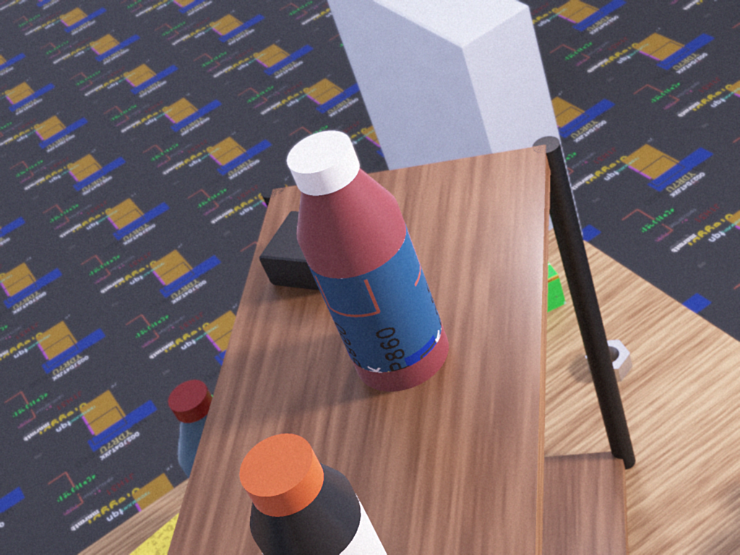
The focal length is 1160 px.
Find the depth of the surface at column 157, row 319. The surface at column 157, row 319 sits about 2.57 meters away.
The surface at column 175, row 482 is it farther from camera than the bottle located at column 303, row 503? Reply YES or NO. YES
How far is the surface at column 653, row 165 from where the picture was taken? About 2.44 meters from the camera.
What's the camera's distance to the surface at column 136, row 505? I'd say 2.18 meters.
How far off is the surface at column 512, row 272 from whoever took this picture? It's 0.63 meters away.
Could you check if the surface at column 452, row 101 is closer to the camera than 4 meters? Reply YES or NO. YES
What's the range from the camera to the surface at column 87, row 165? 3.15 meters.
